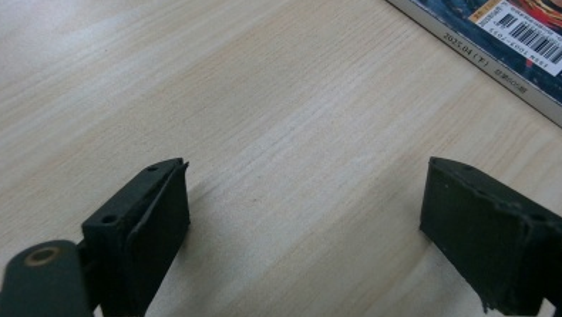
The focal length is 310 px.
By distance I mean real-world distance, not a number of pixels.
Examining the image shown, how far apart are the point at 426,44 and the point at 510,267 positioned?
0.101 meters

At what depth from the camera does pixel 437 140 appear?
0.114 metres

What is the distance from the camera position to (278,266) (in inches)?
3.84

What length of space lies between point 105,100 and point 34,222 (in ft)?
0.162

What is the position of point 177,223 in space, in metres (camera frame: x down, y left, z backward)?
(0.017, 0.028, -0.082)

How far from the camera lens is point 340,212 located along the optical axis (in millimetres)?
104

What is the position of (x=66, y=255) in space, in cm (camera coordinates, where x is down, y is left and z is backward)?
(1.8, 4.1, -5.9)

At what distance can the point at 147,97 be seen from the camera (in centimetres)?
12.1

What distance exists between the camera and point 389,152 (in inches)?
4.41

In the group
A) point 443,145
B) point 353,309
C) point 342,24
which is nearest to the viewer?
point 353,309

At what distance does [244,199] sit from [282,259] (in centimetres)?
2.3

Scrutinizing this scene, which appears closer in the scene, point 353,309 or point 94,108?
point 353,309

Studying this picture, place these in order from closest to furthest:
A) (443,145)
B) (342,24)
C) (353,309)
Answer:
(353,309), (443,145), (342,24)

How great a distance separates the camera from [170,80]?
0.407 feet

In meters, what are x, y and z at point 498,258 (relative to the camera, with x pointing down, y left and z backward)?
(0.021, -0.045, -0.064)

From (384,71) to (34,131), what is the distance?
138 mm

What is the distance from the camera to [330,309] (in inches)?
3.66

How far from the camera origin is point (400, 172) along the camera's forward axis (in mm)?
109

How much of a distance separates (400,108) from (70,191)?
0.405 feet

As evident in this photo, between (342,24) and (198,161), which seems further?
(342,24)

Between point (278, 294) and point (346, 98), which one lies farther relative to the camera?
point (346, 98)

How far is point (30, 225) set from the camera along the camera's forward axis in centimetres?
10.2

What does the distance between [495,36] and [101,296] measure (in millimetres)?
157
